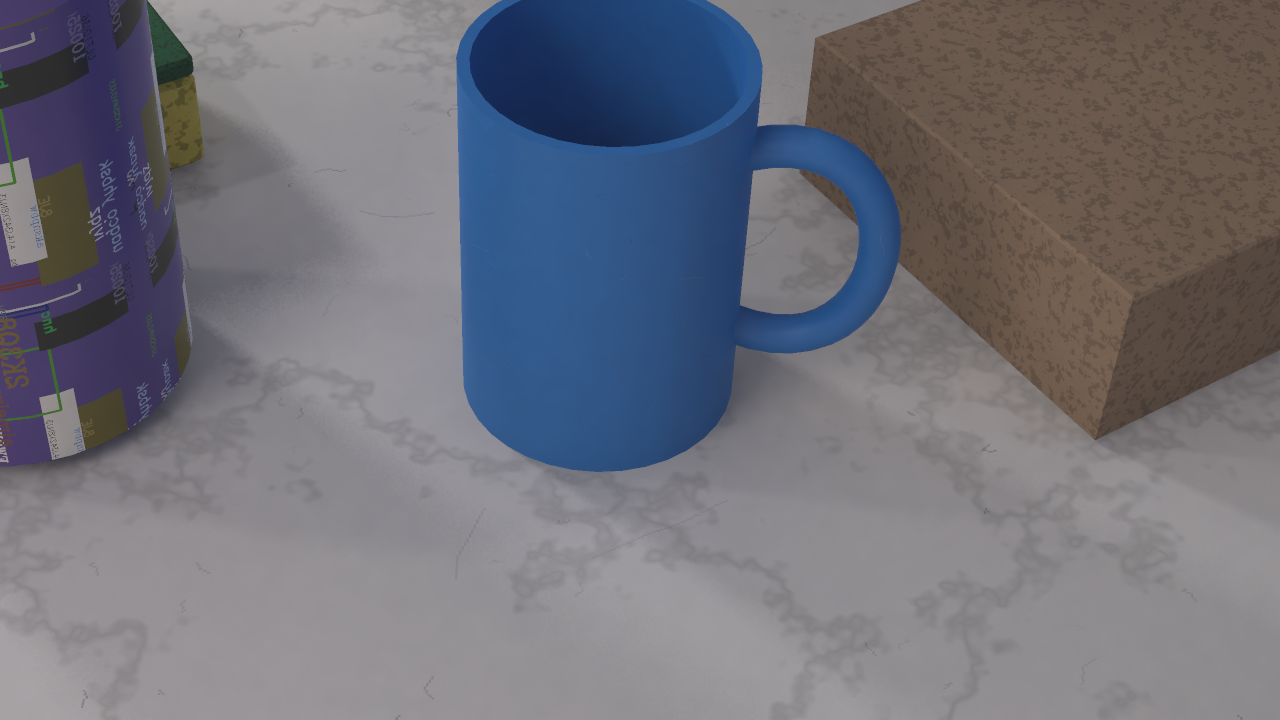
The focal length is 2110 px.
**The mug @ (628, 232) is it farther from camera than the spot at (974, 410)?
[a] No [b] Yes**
a

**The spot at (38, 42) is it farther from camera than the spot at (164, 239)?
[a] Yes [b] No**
b

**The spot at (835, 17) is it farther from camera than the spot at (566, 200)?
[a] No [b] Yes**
b

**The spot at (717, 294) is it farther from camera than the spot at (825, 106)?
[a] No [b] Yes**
a

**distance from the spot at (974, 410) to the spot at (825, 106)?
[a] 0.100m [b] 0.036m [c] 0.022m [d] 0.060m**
a

